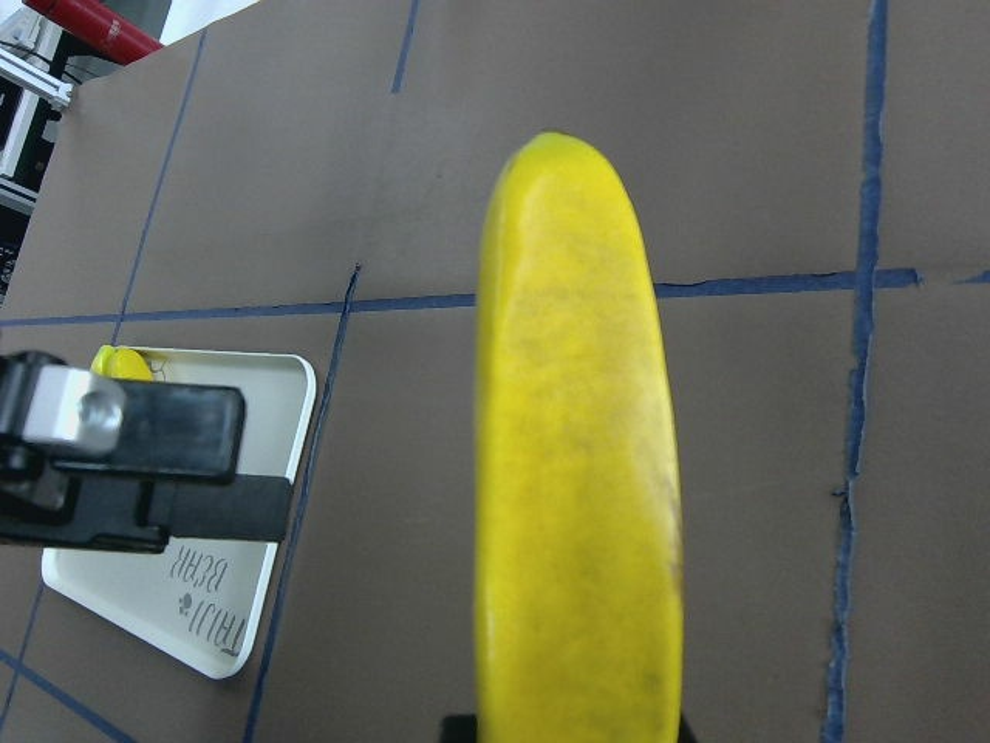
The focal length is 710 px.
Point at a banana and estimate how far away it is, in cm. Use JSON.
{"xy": [579, 615], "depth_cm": 10.2}
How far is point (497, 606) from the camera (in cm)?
10.4
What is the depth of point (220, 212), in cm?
78.3
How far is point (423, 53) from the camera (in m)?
0.65
